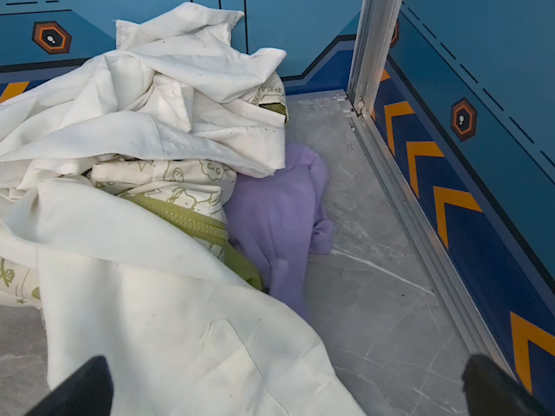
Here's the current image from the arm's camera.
Is the spot at pixel column 175, row 276 less than 20 centimetres away from where the picture was taken? Answer: no
Can you tell how far the spot at pixel column 11, row 400 is from the camera? In centimeters, please. Answer: 33.2 centimetres
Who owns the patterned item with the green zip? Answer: I can't tell who owns it from the photo.
Is the lavender cloth near column 281, row 215 less than 80 centimetres out from the lens? Answer: yes
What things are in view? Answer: White fabric, a patterned item with a green zip, purple fabric, a grey marbled surface, blue panels with orange arrows, a metal frame and dark gripper tips.
What's the camera depth reading for the spot at pixel column 437, row 412? In centimeters, please. Answer: 33.0 centimetres
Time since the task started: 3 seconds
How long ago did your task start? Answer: 3 seconds ago.
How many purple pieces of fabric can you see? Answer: One.
